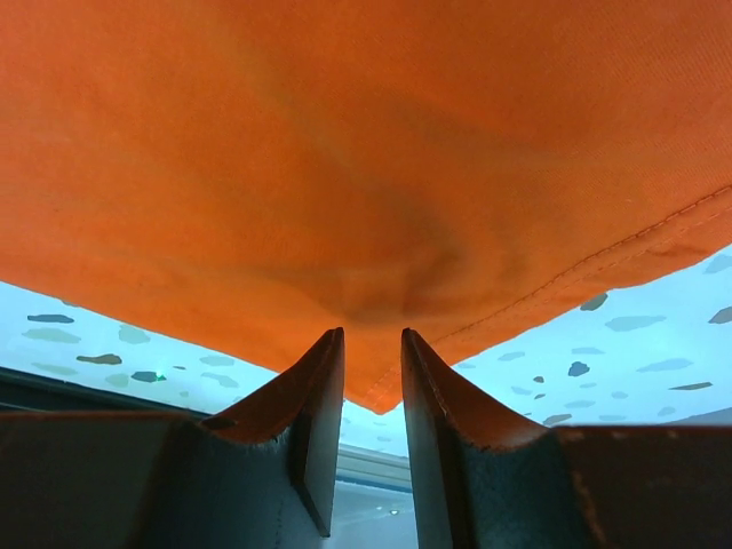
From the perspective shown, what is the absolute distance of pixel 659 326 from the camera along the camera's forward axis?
6.55 inches

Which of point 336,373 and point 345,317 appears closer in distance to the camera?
point 336,373

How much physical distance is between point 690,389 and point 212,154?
235 mm

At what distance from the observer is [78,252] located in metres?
0.13

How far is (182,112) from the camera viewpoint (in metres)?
0.09

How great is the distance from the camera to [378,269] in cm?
13.4

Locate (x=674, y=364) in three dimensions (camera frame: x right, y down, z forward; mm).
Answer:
(129, 36, 192)

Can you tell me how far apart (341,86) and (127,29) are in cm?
3.9

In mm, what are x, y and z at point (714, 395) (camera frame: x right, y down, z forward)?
(168, 56, 221)

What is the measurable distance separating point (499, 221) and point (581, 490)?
0.305 feet

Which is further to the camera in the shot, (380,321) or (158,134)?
(380,321)

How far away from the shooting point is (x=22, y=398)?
0.21m

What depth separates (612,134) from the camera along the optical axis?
0.10 m

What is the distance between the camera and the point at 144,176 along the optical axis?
109 mm

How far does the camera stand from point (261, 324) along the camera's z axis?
0.529ft

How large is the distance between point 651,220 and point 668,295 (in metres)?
0.05

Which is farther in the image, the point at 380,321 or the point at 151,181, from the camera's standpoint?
the point at 380,321
